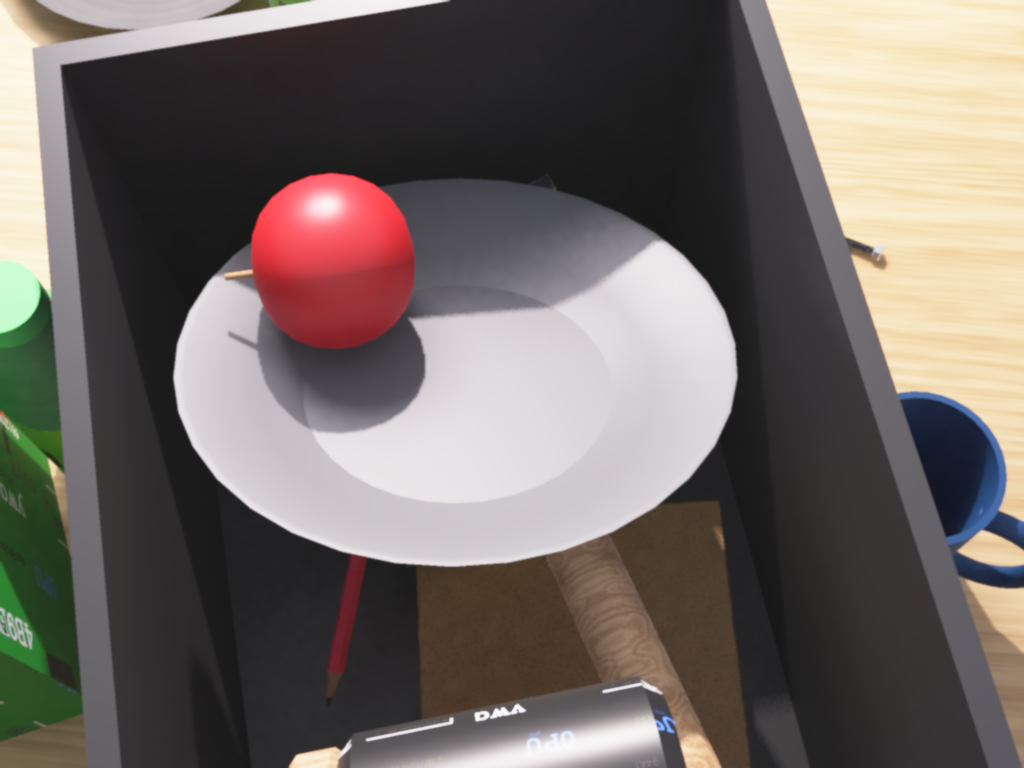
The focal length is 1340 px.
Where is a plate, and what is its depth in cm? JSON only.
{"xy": [473, 388], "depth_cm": 49.1}
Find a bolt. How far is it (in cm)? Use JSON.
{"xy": [866, 248], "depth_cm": 68.3}
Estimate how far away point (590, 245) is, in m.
0.530
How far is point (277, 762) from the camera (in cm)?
59.0
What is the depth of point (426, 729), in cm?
39.4
